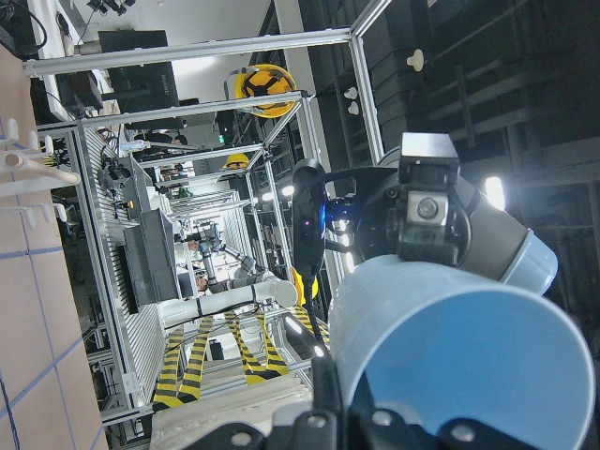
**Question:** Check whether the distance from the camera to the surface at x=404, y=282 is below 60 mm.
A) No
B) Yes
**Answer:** A) No

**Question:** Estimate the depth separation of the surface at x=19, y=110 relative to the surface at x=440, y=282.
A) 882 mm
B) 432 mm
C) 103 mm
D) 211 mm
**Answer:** A) 882 mm

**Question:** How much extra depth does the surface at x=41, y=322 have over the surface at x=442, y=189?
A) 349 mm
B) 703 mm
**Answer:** B) 703 mm

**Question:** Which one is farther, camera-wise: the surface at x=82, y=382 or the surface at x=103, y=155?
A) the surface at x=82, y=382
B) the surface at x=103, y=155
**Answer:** B) the surface at x=103, y=155

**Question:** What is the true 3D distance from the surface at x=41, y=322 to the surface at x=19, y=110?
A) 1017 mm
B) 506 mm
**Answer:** B) 506 mm

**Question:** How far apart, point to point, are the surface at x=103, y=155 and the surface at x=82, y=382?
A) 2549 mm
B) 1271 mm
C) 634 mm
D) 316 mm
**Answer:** B) 1271 mm

